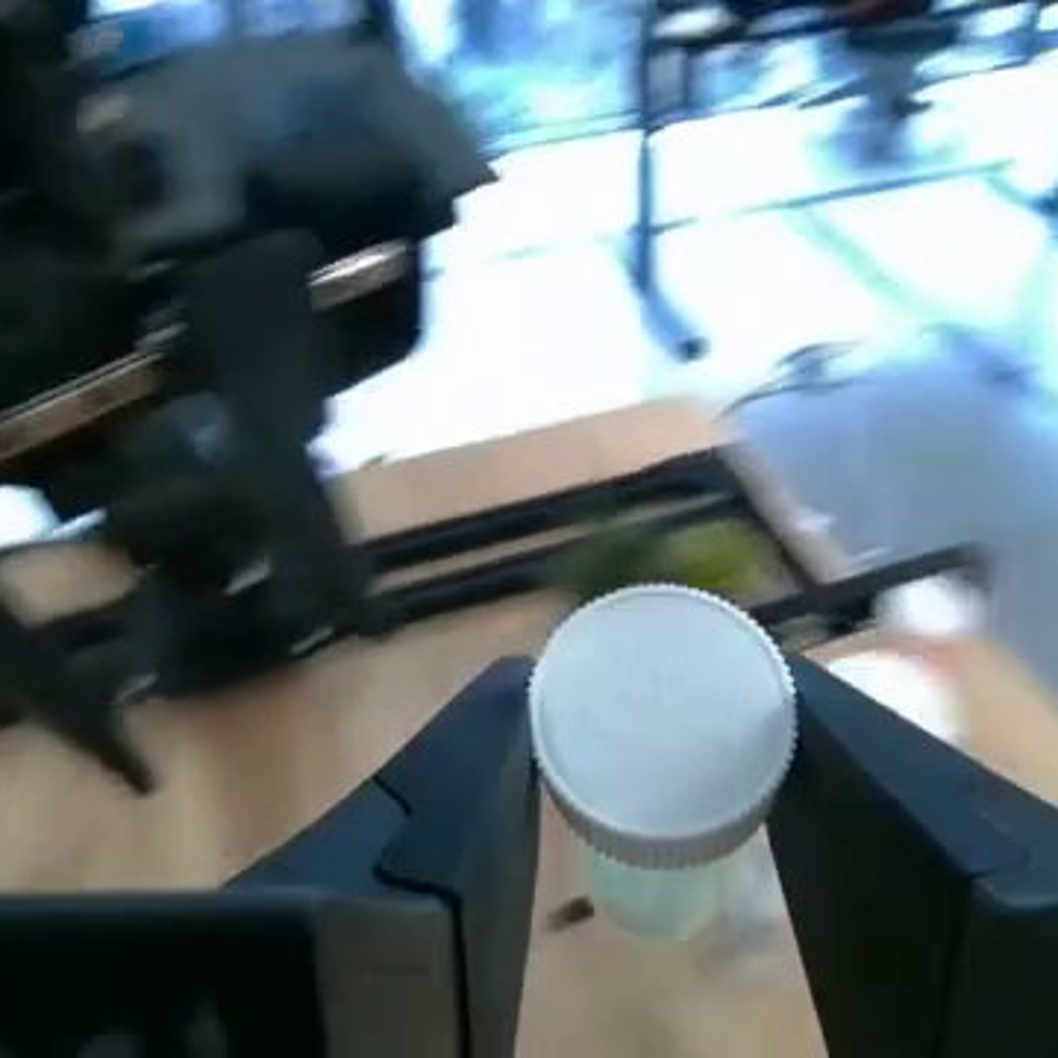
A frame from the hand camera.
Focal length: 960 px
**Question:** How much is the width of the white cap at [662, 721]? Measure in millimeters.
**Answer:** About 24mm

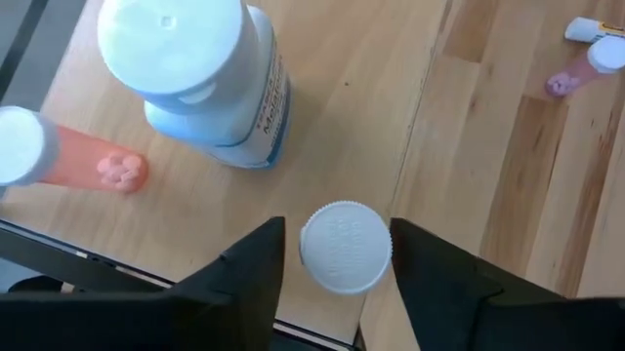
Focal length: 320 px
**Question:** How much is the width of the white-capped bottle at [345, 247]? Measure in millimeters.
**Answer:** About 26mm

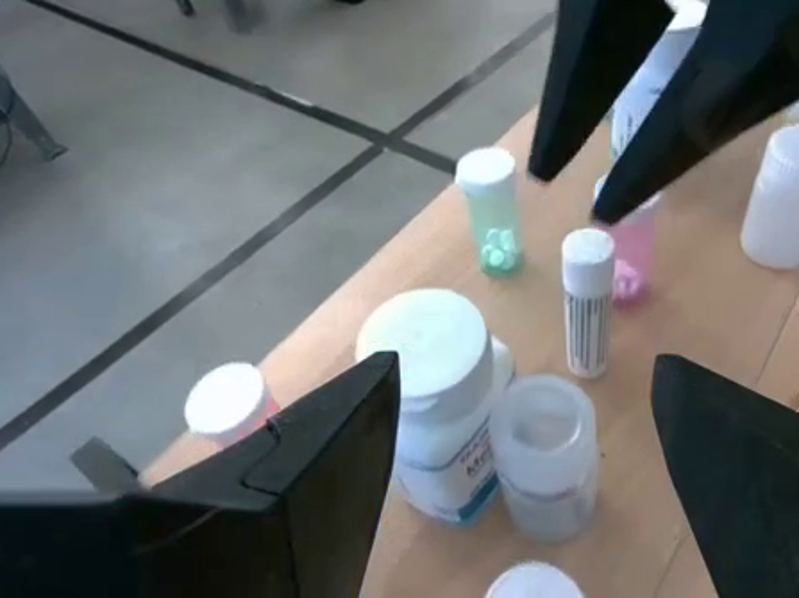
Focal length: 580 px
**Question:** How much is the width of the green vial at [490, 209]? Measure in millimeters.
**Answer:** About 23mm

